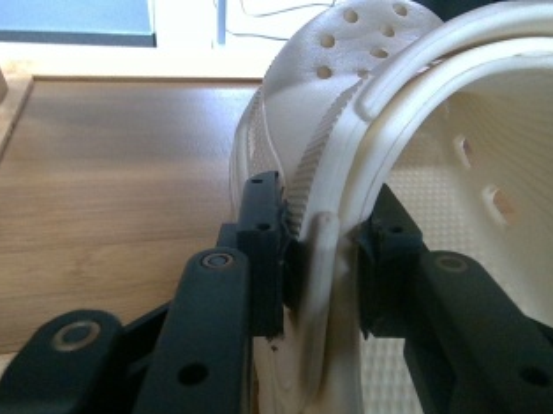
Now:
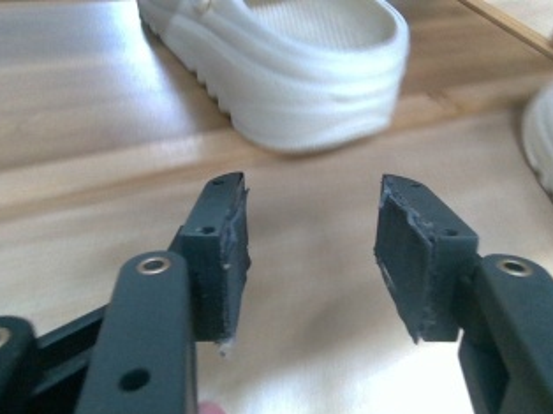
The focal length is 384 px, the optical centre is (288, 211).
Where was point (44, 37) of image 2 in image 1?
[132, 134]
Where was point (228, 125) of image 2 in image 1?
hidden
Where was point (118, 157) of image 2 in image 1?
hidden
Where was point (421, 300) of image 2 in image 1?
on the gripper
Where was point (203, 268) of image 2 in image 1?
on the gripper
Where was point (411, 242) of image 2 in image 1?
on the gripper
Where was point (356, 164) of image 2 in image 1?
hidden
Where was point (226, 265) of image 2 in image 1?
on the gripper
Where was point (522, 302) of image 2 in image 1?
on the gripper
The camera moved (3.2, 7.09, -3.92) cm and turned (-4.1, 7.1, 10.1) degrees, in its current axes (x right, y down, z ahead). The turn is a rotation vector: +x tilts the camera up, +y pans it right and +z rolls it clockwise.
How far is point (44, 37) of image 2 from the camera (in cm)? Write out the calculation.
Same point in image 1: (132, 134)
Lens distortion: small
With the camera's turn undone = (132, 134) rotated by (4.1, -7.1, -10.1) degrees = (56, 135)
Disparity in y = 135 - 37 = 98 px
Pixels from centre = 135 - 211 = -76 px
Depth = (focal length × move down - pixels from centre × move ahead) / disparity = (384 × 7.09 - (-76) × (-3.92)) / 98 = (2722.56 - 297.92) / 98 = 2424.64 / 98 = 24.7 cm
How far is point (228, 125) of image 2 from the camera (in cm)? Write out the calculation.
Same point in image 1: hidden, so can't triangulate
Estimated depth ≈ 20.8 cm
